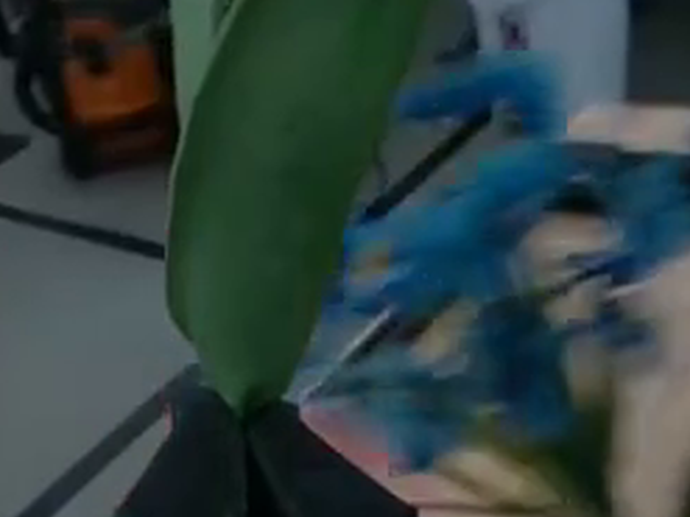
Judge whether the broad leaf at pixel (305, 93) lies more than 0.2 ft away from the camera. Yes
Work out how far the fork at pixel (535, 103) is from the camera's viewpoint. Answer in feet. I'd need a view that shows the fork, and this one doesn't.
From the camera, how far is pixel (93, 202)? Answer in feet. 9.4 ft or so.
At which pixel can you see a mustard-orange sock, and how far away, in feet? I'd need a view that shows the mustard-orange sock, and this one doesn't.
